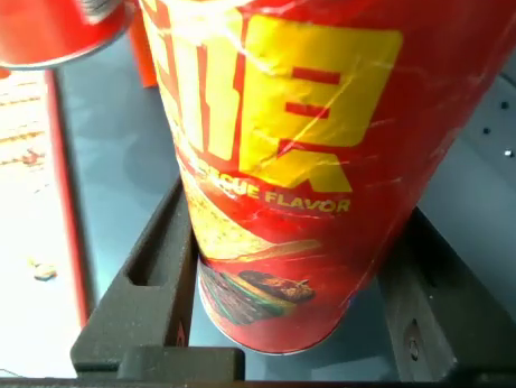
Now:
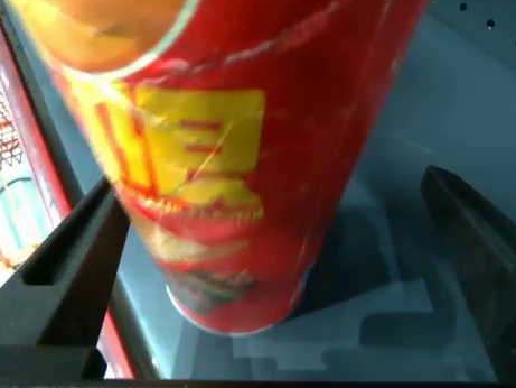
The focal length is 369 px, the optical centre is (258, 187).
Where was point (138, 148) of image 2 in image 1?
moved
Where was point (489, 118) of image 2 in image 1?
[495, 249]
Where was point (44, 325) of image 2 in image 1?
on the gripper
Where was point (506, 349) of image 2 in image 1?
on the gripper
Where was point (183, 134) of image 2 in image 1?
moved
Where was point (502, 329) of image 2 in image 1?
on the gripper
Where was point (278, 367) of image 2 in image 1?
out of view
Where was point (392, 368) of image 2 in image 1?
out of view
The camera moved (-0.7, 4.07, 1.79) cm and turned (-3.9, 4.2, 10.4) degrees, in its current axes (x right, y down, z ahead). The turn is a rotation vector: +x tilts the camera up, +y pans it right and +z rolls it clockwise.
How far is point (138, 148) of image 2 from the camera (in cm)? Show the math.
Match in image 1: it moved, so can't triangulate
Depth by eye ≈ 6.9 cm
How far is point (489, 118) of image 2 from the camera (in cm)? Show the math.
Match in image 1: (495, 249)
Lens distortion: small
With the camera's turn undone = (495, 249) rotated by (3.9, -4.2, -10.4) degrees = (462, 182)
Disparity in y = 182 - 118 = 64 px
Pixels from centre = 182 - 187 = -5 px
Depth = (focal length × move down - pixels from centre × move ahead) / disparity = (369 × 4.07 - (-5) × 1.79) / 64 = (1501.83 - (-8.95)) / 64 = 1510.78 / 64 = 23.6 cm
